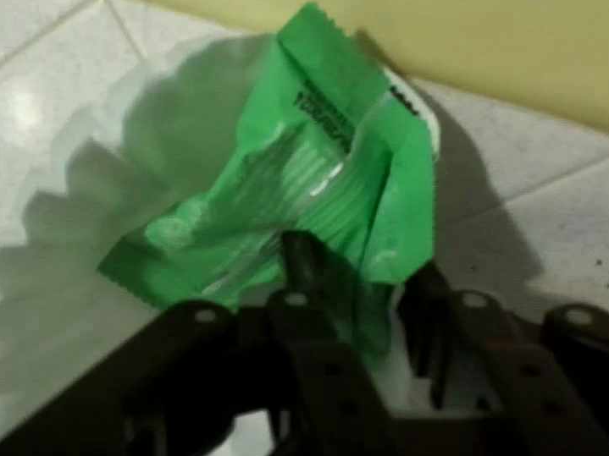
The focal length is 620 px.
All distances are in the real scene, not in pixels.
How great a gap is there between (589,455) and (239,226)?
0.338ft

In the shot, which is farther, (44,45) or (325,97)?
(44,45)

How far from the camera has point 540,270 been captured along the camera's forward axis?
18.2 centimetres

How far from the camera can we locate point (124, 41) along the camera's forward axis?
0.18 m

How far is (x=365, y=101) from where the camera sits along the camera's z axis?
0.15 m

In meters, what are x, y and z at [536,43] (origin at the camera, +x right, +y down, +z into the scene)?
(0.057, -0.046, 0.162)

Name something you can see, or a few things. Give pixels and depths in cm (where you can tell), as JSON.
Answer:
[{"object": "wrapper", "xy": [313, 150], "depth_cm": 15.1}, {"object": "bowl", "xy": [59, 277]}]

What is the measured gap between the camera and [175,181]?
0.18m

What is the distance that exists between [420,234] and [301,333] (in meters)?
0.04

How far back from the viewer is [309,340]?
0.11 metres

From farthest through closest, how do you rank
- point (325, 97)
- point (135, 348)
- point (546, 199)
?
1. point (546, 199)
2. point (325, 97)
3. point (135, 348)

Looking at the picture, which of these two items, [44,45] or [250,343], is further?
[44,45]

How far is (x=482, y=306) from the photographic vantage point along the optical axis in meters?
0.13

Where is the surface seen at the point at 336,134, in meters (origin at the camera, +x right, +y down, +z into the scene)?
(0.007, -0.022, 0.150)

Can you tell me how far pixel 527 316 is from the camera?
0.613 ft

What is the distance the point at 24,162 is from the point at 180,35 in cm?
7.1

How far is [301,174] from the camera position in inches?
6.11

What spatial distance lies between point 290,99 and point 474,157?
58mm
